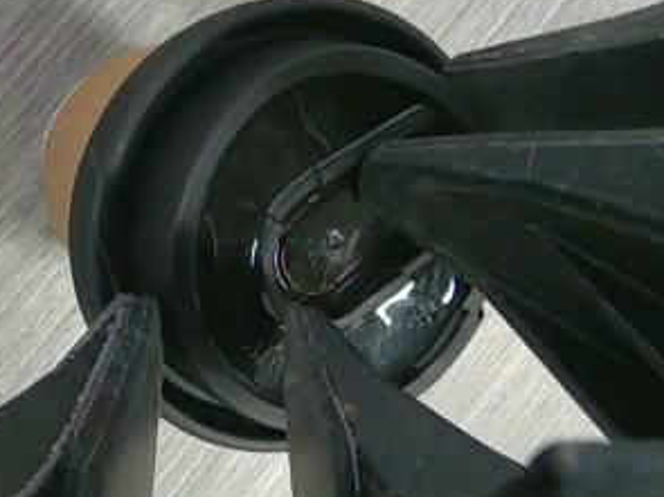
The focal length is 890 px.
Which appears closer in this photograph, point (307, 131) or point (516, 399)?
point (307, 131)

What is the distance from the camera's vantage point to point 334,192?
159mm

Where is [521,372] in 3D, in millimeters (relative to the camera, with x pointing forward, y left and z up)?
(340, -69, -46)

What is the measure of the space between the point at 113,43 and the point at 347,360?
0.491 ft

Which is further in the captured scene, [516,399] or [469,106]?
[516,399]

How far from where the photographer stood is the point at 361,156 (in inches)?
6.20

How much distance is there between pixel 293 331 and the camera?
0.127 metres

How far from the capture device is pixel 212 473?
0.916 feet

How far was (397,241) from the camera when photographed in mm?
168

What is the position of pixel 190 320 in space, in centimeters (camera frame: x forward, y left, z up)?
(14.4, 2.3, -1.2)

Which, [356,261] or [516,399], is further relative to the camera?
[516,399]

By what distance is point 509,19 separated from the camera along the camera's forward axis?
301 mm

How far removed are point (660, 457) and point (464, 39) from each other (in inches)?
10.59

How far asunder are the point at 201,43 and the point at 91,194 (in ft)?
0.104

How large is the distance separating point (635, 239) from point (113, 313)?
75mm

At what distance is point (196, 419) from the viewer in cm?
15.9

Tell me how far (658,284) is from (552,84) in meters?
0.042

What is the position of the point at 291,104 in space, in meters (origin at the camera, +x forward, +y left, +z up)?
(0.151, 0.007, 0.025)

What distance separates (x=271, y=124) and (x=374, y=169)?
1.9cm

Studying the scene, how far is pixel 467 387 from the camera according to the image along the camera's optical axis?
32.7cm

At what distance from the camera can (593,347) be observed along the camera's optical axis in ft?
0.478
